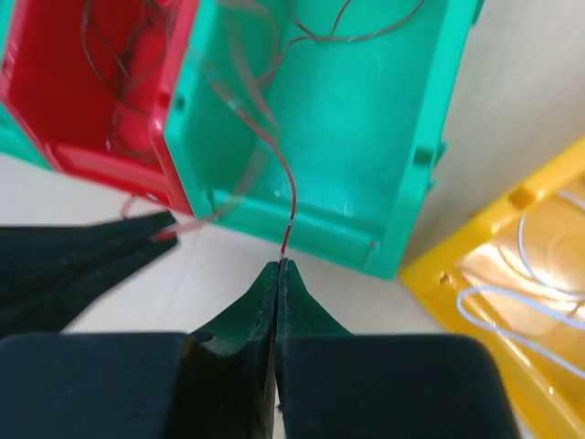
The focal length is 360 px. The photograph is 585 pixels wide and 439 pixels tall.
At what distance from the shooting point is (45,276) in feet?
0.255

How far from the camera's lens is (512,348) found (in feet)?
0.516

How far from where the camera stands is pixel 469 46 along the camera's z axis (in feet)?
0.667

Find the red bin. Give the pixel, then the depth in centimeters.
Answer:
[82,101], 23.6 centimeters

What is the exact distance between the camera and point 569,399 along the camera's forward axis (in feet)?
0.521

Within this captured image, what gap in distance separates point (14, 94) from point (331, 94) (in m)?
0.181

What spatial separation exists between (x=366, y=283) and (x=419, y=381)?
189mm

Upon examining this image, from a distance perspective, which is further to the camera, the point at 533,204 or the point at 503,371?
the point at 503,371

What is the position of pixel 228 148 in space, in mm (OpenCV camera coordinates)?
(-37, -41, 204)

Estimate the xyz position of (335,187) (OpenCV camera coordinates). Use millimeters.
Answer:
(25, -21, 221)

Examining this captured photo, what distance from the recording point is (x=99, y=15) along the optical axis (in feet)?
0.771

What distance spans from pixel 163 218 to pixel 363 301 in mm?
142

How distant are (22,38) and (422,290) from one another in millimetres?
252

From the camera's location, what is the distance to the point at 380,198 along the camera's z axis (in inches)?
8.34

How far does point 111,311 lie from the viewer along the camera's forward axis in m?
0.275

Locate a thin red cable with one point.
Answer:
(293, 202)

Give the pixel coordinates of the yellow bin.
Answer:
(521, 265)

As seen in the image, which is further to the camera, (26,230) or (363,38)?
(363,38)

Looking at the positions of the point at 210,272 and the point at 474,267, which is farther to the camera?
the point at 210,272

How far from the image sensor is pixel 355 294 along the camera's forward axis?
21.7cm
